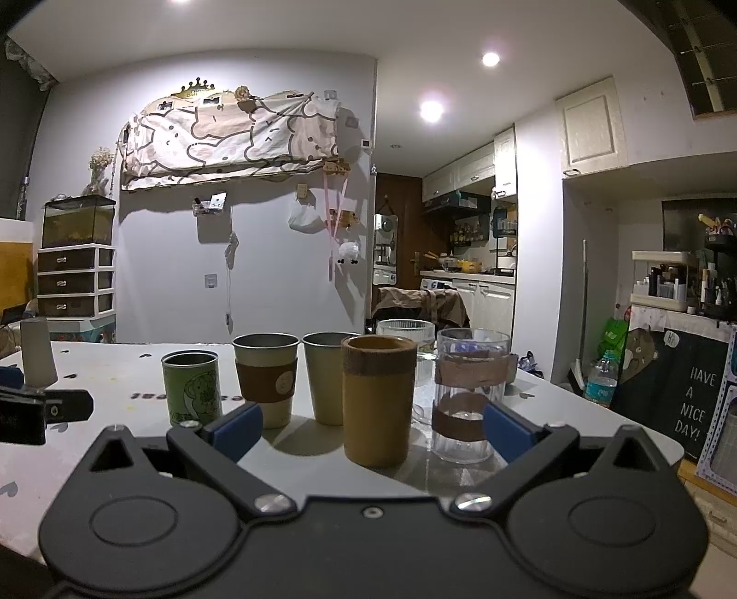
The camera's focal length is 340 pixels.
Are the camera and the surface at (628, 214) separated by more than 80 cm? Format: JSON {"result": true}
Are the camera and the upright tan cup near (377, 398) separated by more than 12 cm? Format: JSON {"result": true}
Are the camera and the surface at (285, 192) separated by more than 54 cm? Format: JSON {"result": true}
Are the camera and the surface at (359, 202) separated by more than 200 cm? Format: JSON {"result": false}
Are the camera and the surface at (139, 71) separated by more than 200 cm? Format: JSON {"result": false}
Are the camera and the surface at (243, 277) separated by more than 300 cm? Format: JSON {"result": false}
